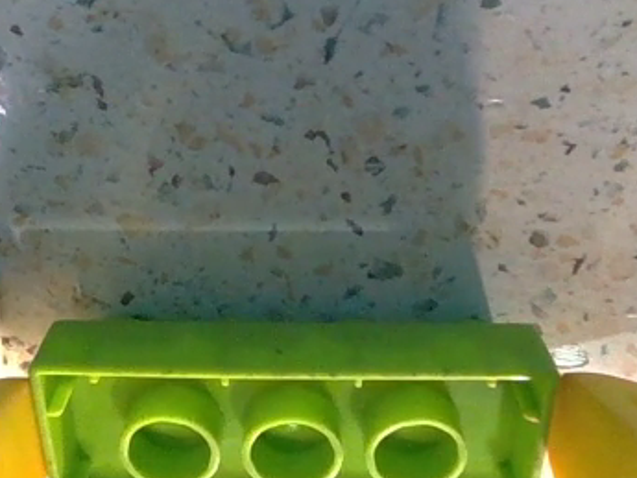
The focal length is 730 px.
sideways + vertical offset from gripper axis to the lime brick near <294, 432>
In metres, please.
left: 0.000 metres and down: 0.006 metres

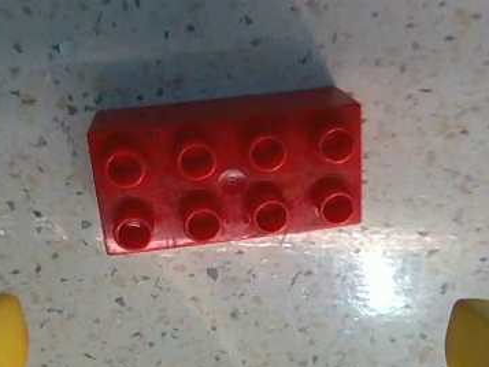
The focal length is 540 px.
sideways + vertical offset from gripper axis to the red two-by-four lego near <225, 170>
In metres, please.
left: 0.002 metres and up: 0.008 metres

